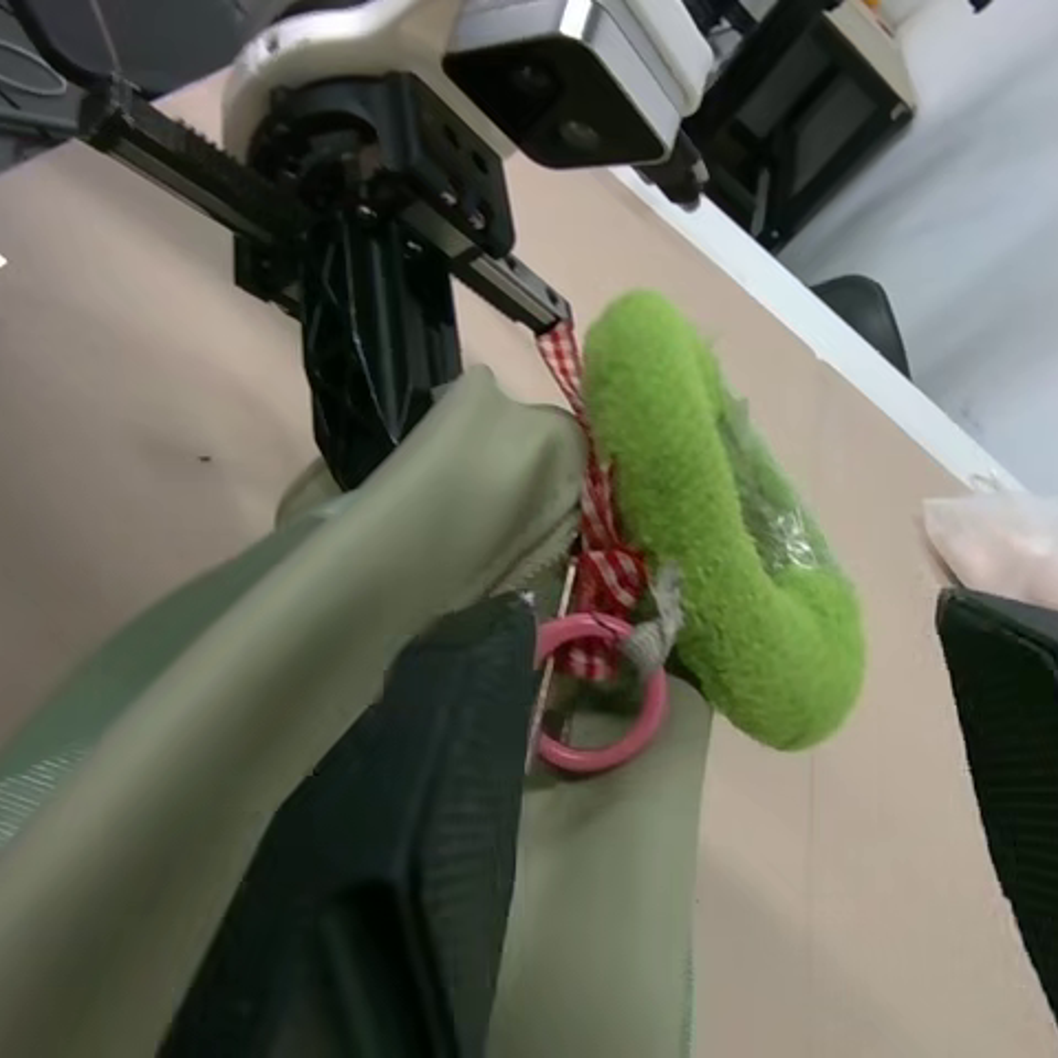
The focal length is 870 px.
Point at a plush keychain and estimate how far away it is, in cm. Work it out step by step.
Pixel: (770, 638)
Edges: (595, 324), (829, 733)
Apparent span = √((829 − 595)² + (733 − 324)²) = 471 px
Actual span ≈ 7.3 cm
Depth = focal length × actual span ÷ apparent span = 870 × 7.3 ÷ 471 = 13.5 cm
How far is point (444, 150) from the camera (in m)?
0.188
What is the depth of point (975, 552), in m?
0.615
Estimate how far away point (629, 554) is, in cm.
13.0
